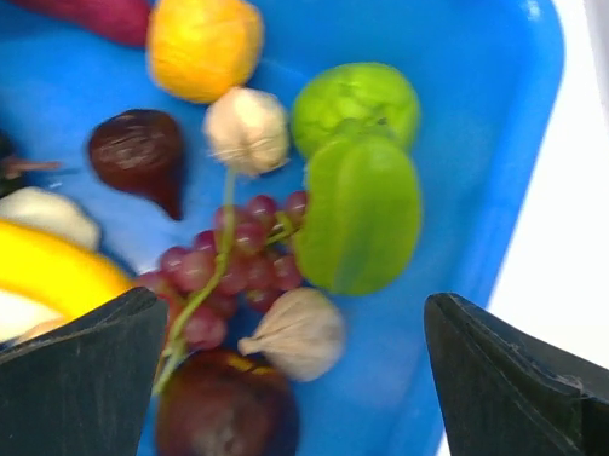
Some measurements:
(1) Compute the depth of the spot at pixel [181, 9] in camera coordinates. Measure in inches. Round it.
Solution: 10 in
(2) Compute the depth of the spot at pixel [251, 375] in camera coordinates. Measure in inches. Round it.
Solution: 10 in
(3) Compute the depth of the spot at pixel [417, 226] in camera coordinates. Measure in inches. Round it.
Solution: 9 in
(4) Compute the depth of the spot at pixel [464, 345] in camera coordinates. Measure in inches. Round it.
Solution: 4 in
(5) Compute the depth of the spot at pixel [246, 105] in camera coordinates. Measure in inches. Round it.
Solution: 10 in
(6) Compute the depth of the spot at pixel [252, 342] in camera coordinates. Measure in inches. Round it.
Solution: 10 in
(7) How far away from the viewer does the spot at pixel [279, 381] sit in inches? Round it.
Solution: 10 in
